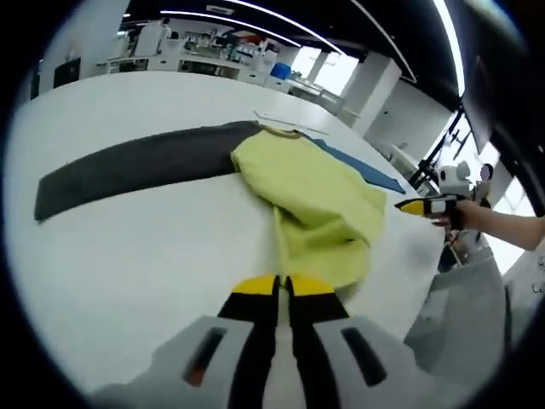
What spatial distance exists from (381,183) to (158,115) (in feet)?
2.058

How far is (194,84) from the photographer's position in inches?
21.85

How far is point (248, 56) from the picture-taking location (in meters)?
4.532

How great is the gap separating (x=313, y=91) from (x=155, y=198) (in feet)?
10.754

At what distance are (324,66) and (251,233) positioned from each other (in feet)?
22.278

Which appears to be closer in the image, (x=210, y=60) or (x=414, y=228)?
(x=414, y=228)

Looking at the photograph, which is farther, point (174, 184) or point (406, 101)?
point (406, 101)

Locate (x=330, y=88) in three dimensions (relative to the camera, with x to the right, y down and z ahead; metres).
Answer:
(1.615, -3.597, 4.776)

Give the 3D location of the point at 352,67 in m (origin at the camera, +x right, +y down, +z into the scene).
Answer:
(2.217, -4.104, 4.091)

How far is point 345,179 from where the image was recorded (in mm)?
360

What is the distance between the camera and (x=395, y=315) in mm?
168

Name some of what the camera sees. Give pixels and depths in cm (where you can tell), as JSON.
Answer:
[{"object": "thin pale strip", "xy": [292, 124], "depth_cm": 53.5}, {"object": "dark grey sleeve", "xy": [135, 166], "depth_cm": 17.8}, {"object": "white table", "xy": [127, 256]}, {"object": "blue sleeve", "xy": [362, 166], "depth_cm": 52.4}]

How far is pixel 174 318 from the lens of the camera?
0.098 m

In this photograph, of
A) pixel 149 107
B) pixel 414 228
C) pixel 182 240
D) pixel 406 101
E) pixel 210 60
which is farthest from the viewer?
pixel 406 101

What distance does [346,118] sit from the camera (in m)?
3.534

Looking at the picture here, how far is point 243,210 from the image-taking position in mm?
208

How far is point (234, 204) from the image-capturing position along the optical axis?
209mm

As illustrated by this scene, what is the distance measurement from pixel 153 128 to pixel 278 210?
28.1cm
